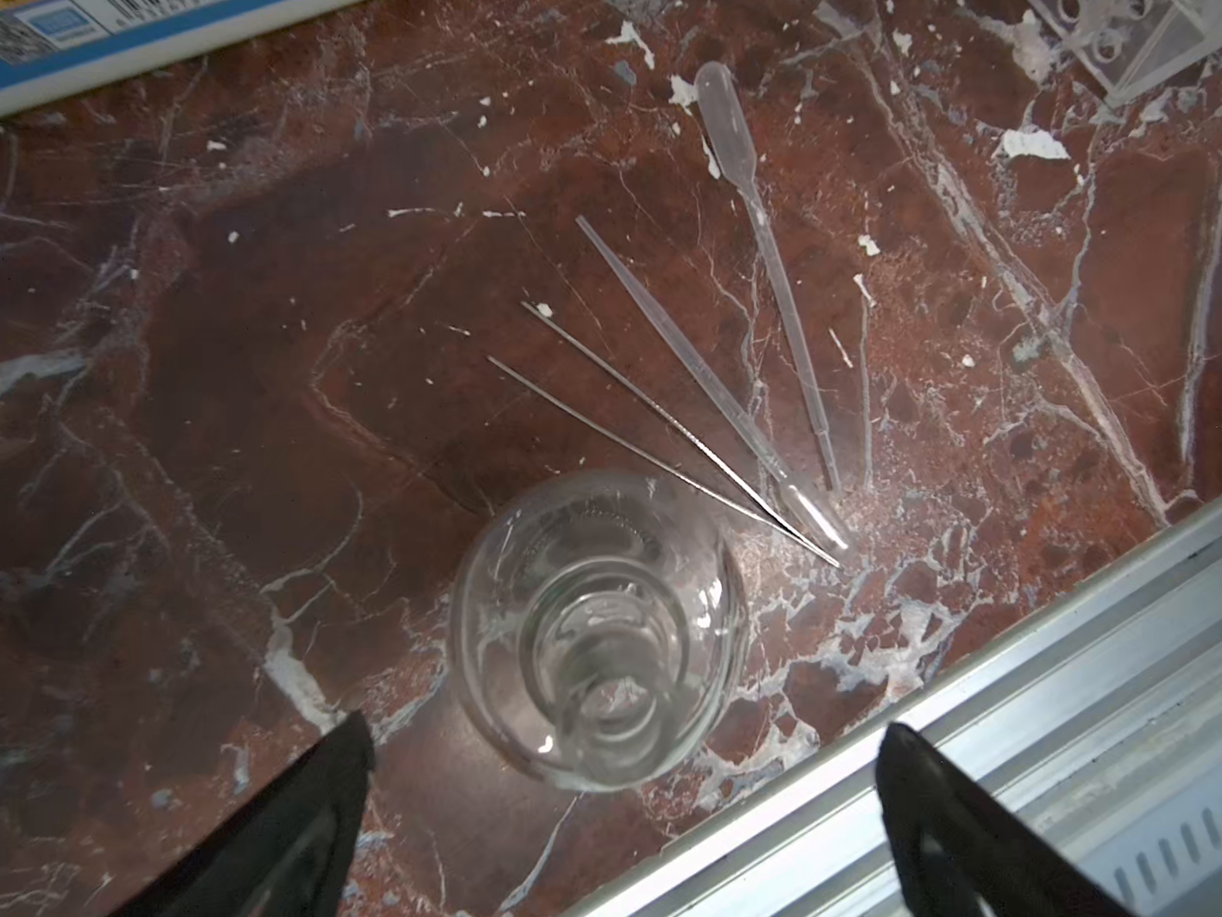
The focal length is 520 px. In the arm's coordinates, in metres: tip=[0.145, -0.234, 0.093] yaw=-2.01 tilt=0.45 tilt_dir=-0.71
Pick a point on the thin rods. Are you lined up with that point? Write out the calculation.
Thin rods: at (662, 463)
Going straight down, the gripper lands at: (581, 608)
Error right in the picture ≈ 0.028 m
Error up in the picture ≈ 0.046 m
Picture right, in the arm's axes = (cos(yaw), sin(yaw)) = (cos(-2.01), sin(-2.01)) = (-0.425, -0.905)
Picture up, in the arm's axes = (-sin(yaw), cos(yaw)) = (0.905, -0.425)
Move = error right × picture right + error up × picture up = 0.028 × (-0.425, -0.905) + 0.046 × (0.905, -0.425) = (0.030, -0.045) m
Goal = tip + move = (0.145, -0.234) + (0.030, -0.045) = (0.175, -0.279) m
Distance to move = √(0.030² + (-0.045)²) = 0.054 m
Lined up (within 0.02 m)? 0.054 ≥ 0.02, so no
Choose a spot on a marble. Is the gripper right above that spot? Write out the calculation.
Marble: at (203, 401)
Going straight down, the gripper lands at: (581, 608)
Error right in the picture ≈ -0.119 m
Error up in the picture ≈ 0.067 m
Picture right, in the arm's axes = (cos(yaw), sin(yaw)) = (cos(-2.01), sin(-2.01)) = (-0.425, -0.905)
Picture up, in the arm's axes = (-sin(yaw), cos(yaw)) = (0.905, -0.425)
Move = error right × picture right + error up × picture up = -0.119 × (-0.425, -0.905) + 0.067 × (0.905, -0.425) = (0.111, 0.079) m
Goal = tip + move = (0.145, -0.234) + (0.111, 0.079) = (0.256, -0.155) m
Distance to move = √(0.111² + 0.079²) = 0.136 m
Lined up (within 0.02 m)? 0.136 ≥ 0.02, so no
